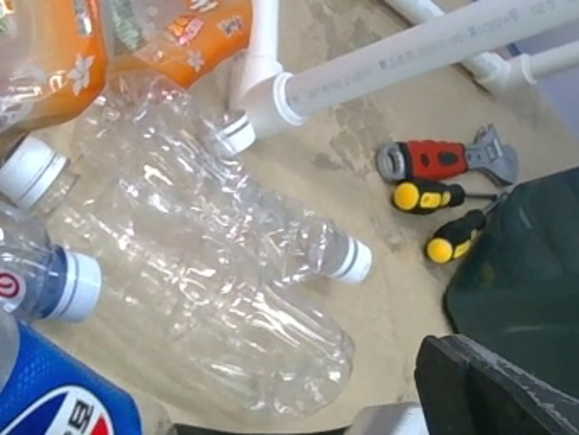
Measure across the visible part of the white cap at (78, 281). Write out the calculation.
Physical size: about 3.0 cm
Opposite edges: (69, 321), (85, 255)
Apparent size = sqrt((85 - 69)^2 + (321 - 255)^2) = 68 px
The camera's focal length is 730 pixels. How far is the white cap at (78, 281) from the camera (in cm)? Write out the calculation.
Depth = focal length * physical size / apparent size = 730 * 3.0 / 68 = 32.2 cm
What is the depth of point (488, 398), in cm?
11.3
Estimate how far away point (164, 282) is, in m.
0.383
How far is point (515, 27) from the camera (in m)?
0.344
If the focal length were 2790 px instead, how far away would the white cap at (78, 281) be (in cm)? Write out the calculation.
Depth = focal length * physical size / apparent size = 2790 * 3.0 / 68 = 123.1 cm
